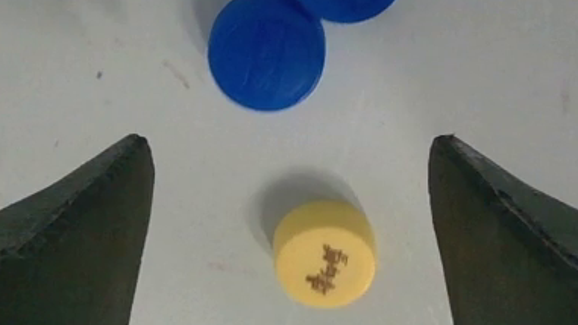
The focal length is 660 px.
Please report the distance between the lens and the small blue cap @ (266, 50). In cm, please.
approx. 16.6 cm
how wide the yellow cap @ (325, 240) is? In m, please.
approx. 0.028 m
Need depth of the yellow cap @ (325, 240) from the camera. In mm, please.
approx. 182 mm
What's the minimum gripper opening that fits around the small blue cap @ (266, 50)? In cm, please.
approx. 3.0 cm
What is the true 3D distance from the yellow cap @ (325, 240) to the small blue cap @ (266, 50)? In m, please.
approx. 0.057 m
